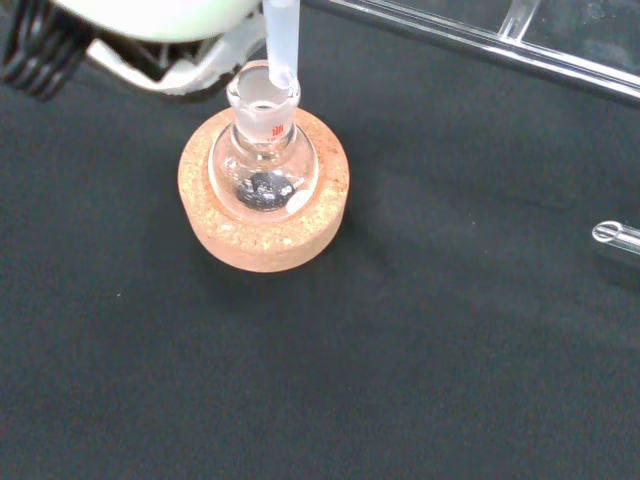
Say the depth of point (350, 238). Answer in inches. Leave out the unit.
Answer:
12.0
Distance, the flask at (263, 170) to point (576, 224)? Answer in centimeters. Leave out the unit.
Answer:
16.7
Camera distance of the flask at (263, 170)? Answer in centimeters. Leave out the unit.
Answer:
26.3
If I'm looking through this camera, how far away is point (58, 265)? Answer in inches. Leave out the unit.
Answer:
11.4
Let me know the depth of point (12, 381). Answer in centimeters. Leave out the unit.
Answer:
26.8
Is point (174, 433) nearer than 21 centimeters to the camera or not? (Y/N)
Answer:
N
